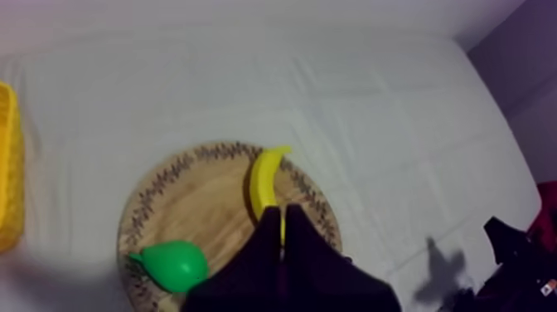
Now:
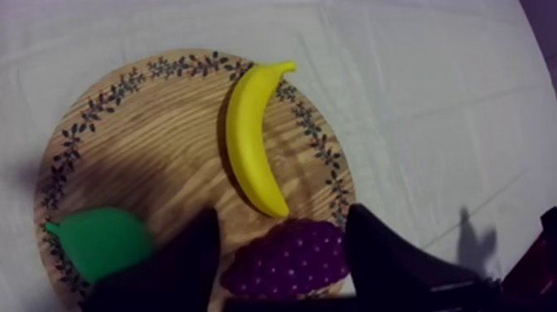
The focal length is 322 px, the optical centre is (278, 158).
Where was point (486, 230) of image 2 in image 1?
[454, 252]
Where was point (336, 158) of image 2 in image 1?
[323, 206]
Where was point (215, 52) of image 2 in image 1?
[237, 143]
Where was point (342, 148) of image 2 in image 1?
[327, 199]
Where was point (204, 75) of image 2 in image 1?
[232, 157]
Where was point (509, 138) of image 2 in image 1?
[466, 178]
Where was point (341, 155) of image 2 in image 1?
[326, 203]
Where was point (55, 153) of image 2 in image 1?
[133, 208]
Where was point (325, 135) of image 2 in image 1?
[314, 191]
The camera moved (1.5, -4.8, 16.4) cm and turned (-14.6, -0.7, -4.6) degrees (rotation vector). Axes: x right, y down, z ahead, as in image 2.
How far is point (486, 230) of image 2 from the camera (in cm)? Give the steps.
In image 1: (454, 252)
Lens distortion: too large to triangulate
Depth ≈ 44.6 cm
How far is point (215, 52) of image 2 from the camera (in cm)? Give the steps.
In image 1: (237, 143)
Lens distortion: too large to triangulate
Depth ≈ 31.6 cm
